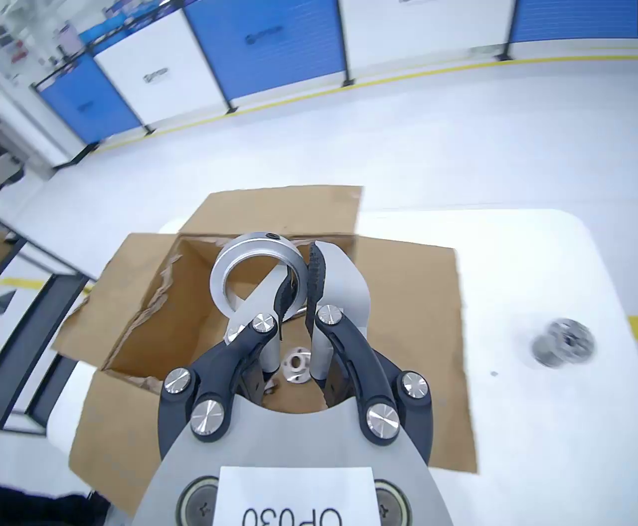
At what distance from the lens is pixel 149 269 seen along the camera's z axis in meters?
0.382

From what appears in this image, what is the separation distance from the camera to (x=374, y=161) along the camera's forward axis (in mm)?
1611

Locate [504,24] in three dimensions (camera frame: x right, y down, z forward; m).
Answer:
(1.696, -1.951, 1.727)

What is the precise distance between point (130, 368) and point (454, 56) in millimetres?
3096

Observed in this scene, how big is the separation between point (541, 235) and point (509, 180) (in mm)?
1137

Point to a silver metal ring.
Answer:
(249, 246)

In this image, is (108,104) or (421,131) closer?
(421,131)

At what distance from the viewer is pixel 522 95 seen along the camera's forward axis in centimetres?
157.0

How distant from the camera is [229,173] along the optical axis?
6.749 feet

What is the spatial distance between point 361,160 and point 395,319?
1619 millimetres

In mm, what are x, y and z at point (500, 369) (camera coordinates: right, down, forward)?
(275, 160, 314)

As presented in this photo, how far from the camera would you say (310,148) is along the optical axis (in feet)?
6.320

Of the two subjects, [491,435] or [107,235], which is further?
[107,235]

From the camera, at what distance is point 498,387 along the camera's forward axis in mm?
303

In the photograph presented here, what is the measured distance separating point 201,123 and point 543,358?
3.522 metres

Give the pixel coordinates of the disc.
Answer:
[295,366]

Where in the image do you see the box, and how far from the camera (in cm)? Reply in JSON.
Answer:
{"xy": [413, 299], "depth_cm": 25.2}

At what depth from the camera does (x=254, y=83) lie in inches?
101.35

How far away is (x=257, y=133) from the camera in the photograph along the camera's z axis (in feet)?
7.623

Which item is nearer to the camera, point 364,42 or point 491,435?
point 491,435
